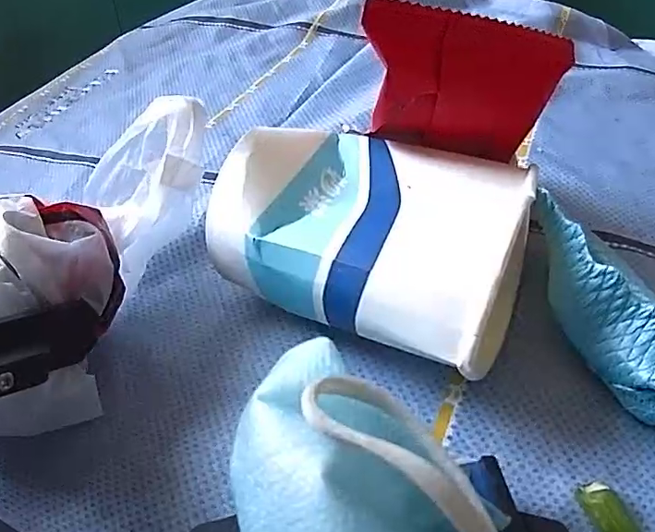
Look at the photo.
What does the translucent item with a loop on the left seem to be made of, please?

Thin plastic

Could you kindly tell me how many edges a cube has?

12 edges

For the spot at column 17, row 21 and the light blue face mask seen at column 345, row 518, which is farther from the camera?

spot at column 17, row 21

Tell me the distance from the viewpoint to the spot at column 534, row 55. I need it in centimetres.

15.3

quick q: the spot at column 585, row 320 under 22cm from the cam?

yep

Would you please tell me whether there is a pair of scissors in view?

No, there is no pair of scissors in view.

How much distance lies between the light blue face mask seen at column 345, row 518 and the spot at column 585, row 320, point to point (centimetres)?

9.6

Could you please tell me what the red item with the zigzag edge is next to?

The red item is next to a white cup with blue stripes that is lying on its side.

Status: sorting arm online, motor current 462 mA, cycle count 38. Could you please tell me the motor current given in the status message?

462 mA

